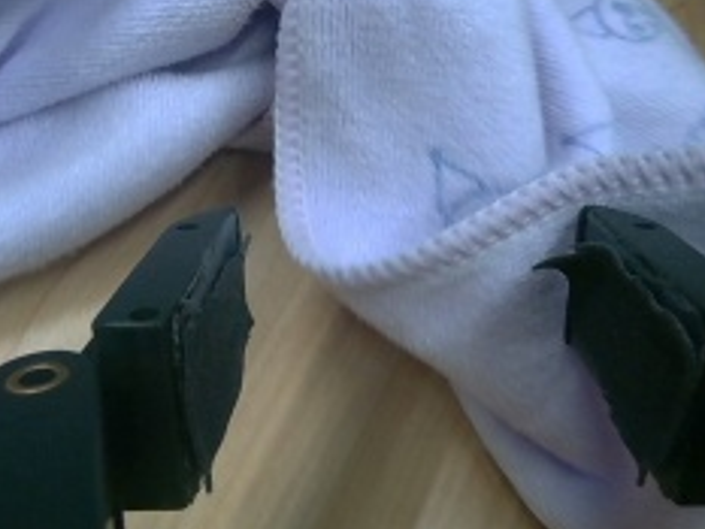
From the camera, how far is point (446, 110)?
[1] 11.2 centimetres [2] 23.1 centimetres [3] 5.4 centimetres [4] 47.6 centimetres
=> [1] 11.2 centimetres
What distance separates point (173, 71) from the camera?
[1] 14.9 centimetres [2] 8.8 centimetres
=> [1] 14.9 centimetres
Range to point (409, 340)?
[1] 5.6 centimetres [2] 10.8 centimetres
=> [2] 10.8 centimetres
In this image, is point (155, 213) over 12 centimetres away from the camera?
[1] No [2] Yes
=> [2] Yes
